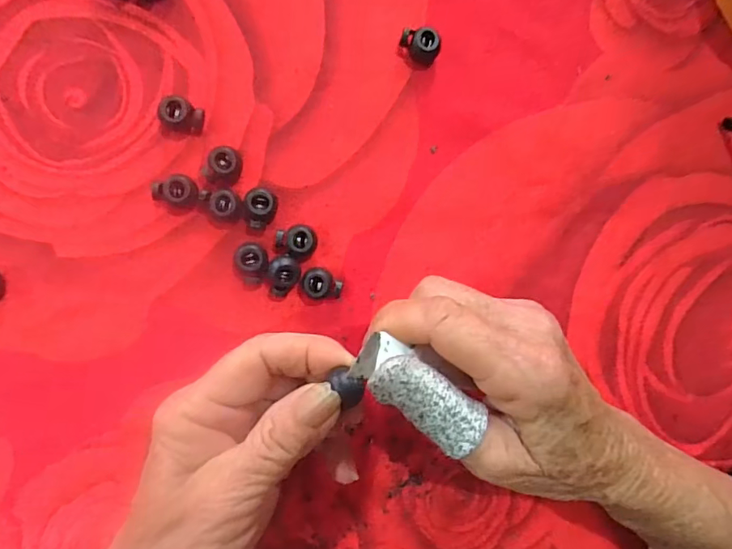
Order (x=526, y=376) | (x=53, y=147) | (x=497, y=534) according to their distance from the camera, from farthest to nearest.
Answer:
(x=497, y=534) → (x=53, y=147) → (x=526, y=376)

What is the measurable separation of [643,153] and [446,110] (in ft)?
0.35

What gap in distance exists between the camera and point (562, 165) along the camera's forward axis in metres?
0.25

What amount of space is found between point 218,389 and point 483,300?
0.356 feet

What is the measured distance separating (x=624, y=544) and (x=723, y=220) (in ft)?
0.59

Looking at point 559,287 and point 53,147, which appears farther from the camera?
point 559,287

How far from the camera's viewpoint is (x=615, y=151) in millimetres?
255

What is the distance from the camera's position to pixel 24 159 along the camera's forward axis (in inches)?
8.67

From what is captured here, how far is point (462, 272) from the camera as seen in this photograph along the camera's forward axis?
0.804ft

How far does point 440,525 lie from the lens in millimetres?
243

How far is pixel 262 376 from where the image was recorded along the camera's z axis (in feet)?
0.63

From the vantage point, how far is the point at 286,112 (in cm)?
23.6

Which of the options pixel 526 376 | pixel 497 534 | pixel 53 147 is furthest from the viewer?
pixel 497 534

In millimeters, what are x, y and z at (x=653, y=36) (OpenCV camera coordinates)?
(149, -124, 254)

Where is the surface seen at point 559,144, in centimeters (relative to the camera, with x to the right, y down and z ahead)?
(9.9, -6.7, 25.1)

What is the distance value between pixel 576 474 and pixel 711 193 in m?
0.18

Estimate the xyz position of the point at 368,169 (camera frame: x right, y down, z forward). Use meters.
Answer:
(0.001, -0.051, 0.240)

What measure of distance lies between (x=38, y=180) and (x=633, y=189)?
0.29 m

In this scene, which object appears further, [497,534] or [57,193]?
[497,534]

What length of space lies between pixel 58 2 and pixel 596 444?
0.30m

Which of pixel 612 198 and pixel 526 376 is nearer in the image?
pixel 526 376

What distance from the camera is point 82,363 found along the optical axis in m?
0.23

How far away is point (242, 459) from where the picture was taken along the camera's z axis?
17.7 centimetres
